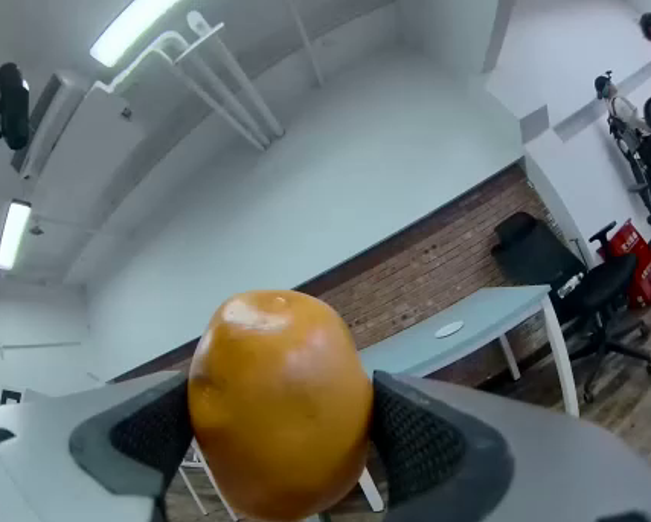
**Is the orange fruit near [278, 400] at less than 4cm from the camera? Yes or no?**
No.

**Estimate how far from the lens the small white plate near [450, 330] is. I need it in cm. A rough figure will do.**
113

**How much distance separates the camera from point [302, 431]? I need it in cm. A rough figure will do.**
6

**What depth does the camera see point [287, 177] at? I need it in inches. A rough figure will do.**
78

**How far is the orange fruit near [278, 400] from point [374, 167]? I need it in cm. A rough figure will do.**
199

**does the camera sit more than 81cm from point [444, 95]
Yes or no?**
Yes.

